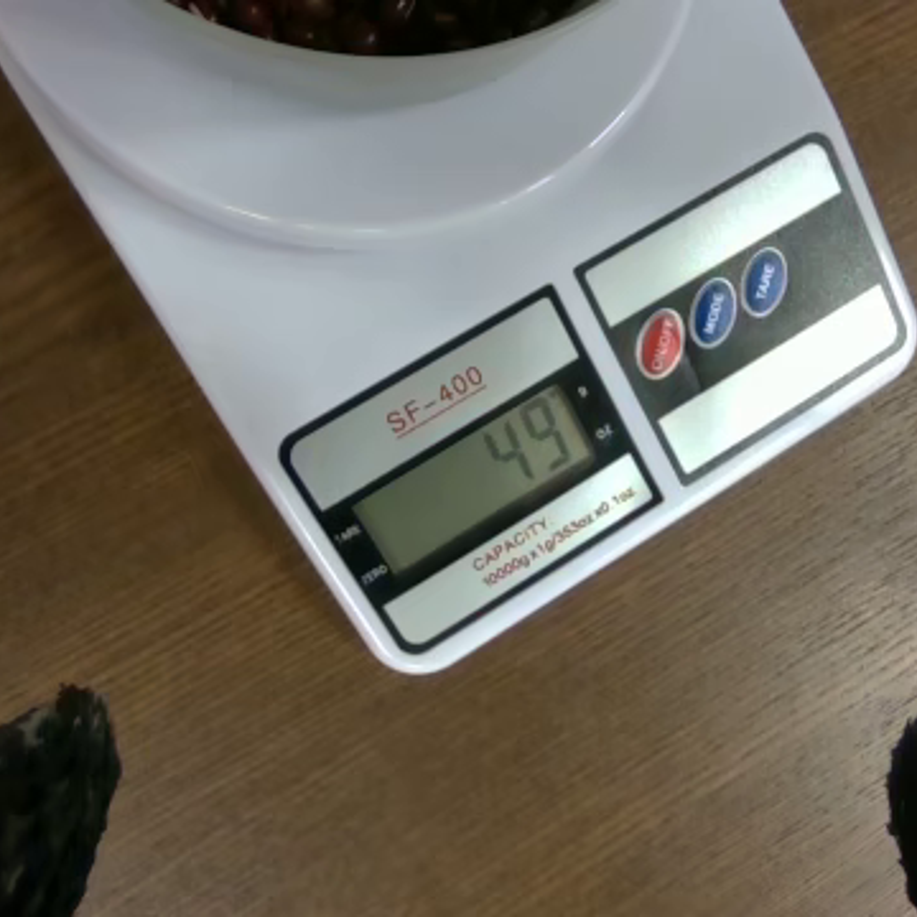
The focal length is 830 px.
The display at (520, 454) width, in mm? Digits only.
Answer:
17
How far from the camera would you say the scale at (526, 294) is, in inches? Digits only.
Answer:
6.9
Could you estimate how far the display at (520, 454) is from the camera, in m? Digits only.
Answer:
0.181
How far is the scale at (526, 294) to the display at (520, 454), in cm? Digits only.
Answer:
3.4
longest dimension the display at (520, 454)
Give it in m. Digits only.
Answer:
0.051
